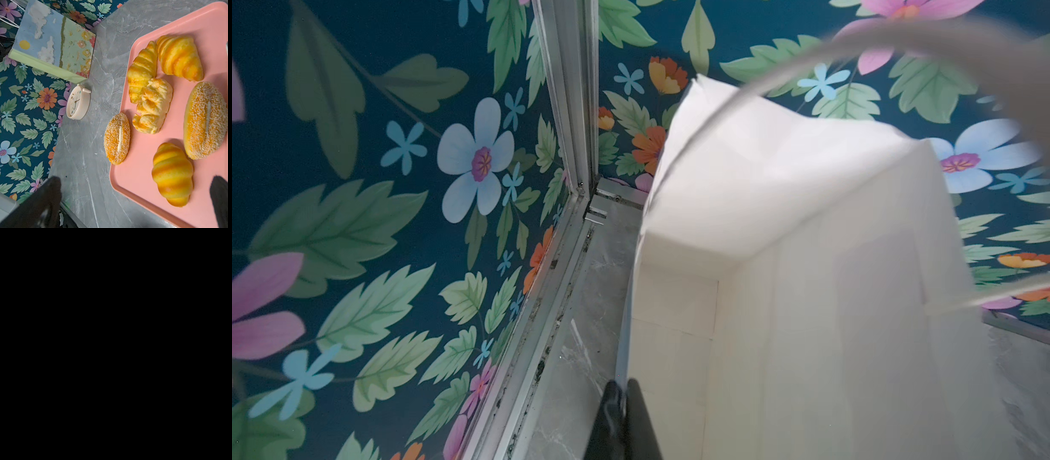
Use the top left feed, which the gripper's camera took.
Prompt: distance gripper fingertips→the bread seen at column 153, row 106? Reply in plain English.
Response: Distance from the claw tips to the bread seen at column 153, row 106 is estimated at 22.4 cm.

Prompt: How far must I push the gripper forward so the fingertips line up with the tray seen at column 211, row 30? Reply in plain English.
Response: Only counting the approach direction, the tray seen at column 211, row 30 is forward of the fingertip plane by 26.7 cm.

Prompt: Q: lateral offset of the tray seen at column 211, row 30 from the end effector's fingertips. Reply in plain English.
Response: The left/right displacement of the tray seen at column 211, row 30 relative to the tool tip is 15.4 cm right.

